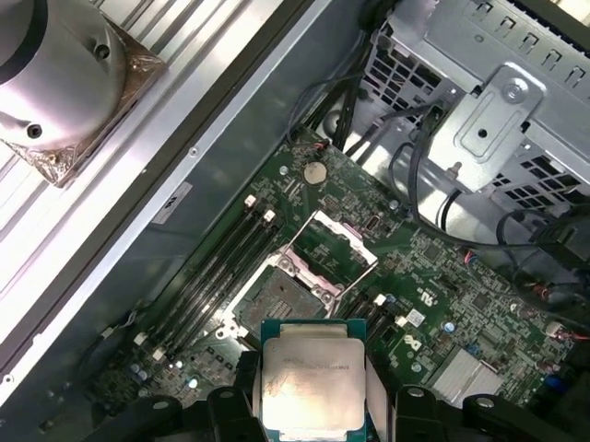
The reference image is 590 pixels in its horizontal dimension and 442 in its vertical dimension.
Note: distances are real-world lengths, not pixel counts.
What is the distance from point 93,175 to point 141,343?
171 mm

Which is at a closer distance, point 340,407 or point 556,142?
point 340,407

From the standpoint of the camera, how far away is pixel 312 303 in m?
0.312

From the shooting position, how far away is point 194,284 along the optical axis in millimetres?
318

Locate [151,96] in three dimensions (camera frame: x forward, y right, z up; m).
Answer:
(0.357, -0.138, 0.127)

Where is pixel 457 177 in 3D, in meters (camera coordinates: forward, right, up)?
(0.240, 0.109, 0.032)

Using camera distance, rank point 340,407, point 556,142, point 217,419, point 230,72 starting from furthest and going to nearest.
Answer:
point 556,142
point 230,72
point 340,407
point 217,419

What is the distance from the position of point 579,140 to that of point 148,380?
14.77 inches

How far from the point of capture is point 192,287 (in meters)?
0.318

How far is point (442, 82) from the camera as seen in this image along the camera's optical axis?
25.3cm

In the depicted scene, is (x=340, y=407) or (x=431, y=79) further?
(x=431, y=79)

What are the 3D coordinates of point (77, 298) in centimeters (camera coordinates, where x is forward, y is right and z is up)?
(17.2, -10.2, -3.5)

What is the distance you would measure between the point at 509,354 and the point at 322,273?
17.4cm

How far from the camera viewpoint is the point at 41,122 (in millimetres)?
312

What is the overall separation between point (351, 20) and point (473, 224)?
7.98 inches

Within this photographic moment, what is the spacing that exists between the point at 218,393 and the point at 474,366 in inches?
10.44

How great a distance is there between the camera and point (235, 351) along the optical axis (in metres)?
0.314

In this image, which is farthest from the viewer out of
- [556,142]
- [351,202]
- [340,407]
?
[351,202]

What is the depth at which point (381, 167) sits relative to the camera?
1.104 feet

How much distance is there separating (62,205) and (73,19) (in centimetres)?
16.6

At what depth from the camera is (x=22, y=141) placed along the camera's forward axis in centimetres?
32.4

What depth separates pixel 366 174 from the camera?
0.323m

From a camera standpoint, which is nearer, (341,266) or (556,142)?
(556,142)
